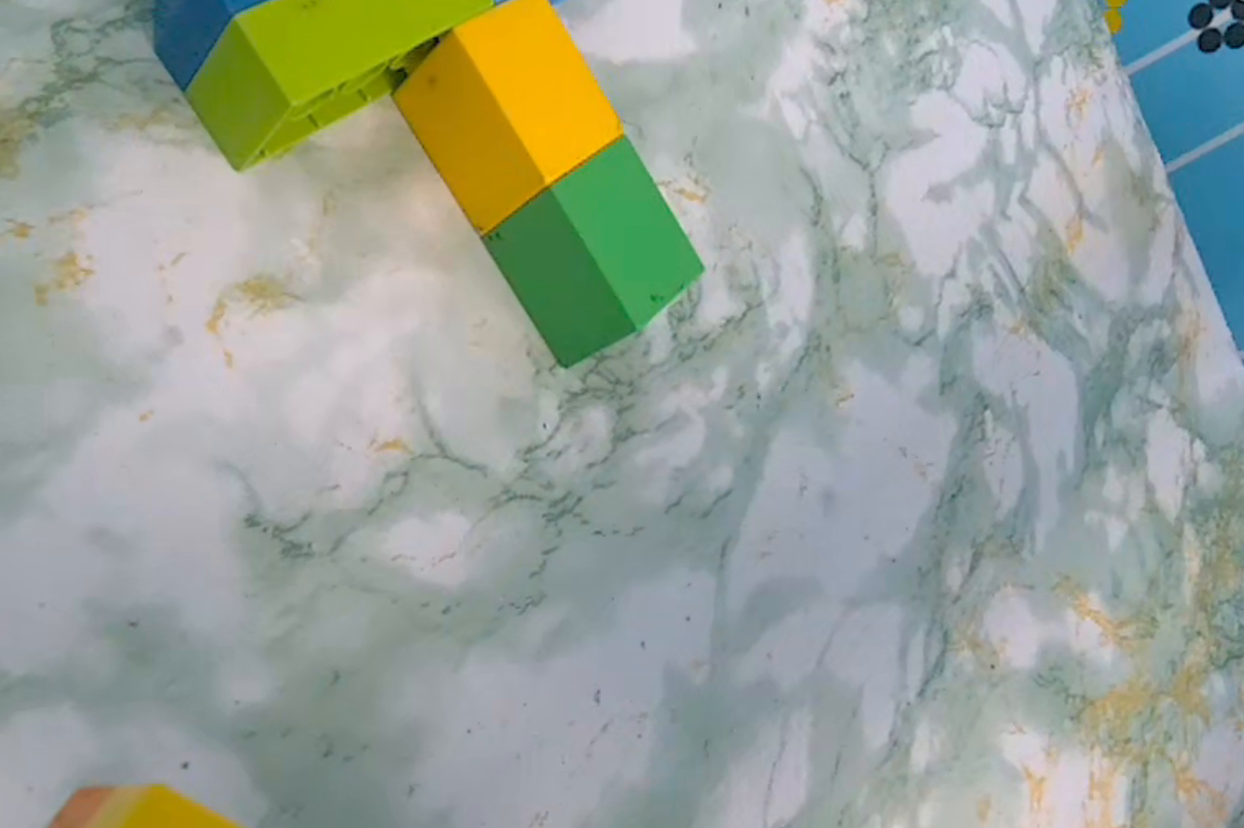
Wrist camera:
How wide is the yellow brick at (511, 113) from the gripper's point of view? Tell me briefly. That'd be about 0.043 metres.
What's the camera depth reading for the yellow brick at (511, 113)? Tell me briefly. I'd say 0.254 metres.
